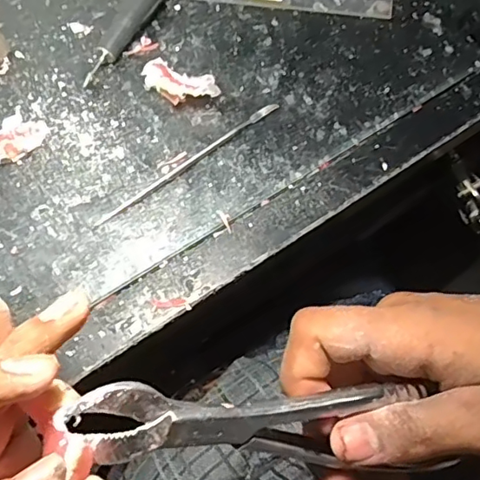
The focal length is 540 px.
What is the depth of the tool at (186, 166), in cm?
38.4
